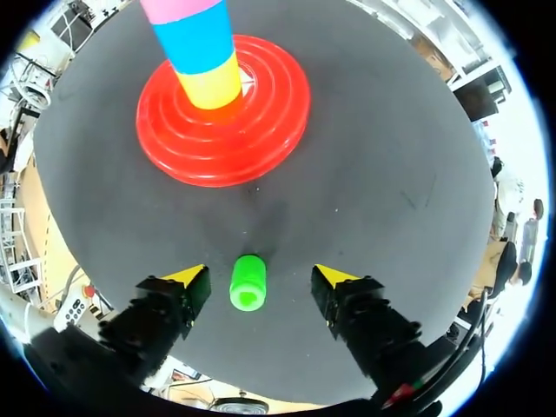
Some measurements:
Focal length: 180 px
Question: What's the range from the camera to the green cylinder (inches)? Just the number. Not visible? Then just say "missing".
Answer: 4.2

Question: Where along the depth axis is point (322, 274), counting from the camera (inches)? Just the number.
Answer: 3.5

Question: Estimate the distance from the camera to point (360, 158). Use inches. Just the number.
Answer: 6.3

